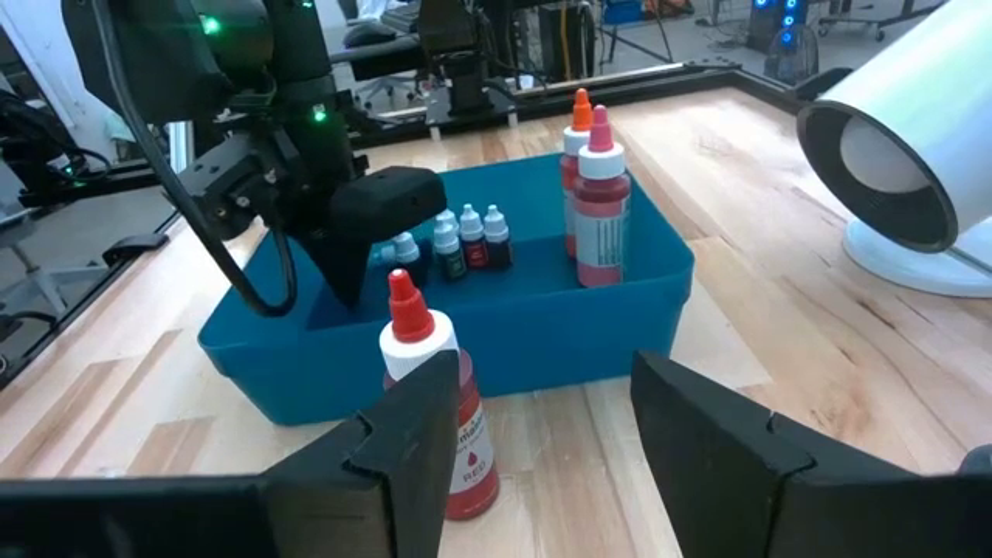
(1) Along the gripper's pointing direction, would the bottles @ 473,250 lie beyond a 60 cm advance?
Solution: no
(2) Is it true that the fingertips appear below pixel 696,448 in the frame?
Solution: no
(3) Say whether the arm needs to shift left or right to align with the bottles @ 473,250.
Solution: left
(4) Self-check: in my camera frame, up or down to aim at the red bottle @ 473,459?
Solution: down
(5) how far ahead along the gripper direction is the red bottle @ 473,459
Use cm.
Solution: 7.1 cm
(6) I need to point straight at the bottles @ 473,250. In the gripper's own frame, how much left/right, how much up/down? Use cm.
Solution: left: 2.9 cm, down: 5.7 cm
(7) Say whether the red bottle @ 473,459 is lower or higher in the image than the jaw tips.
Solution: lower
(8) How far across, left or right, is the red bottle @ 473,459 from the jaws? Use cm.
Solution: left: 2.1 cm
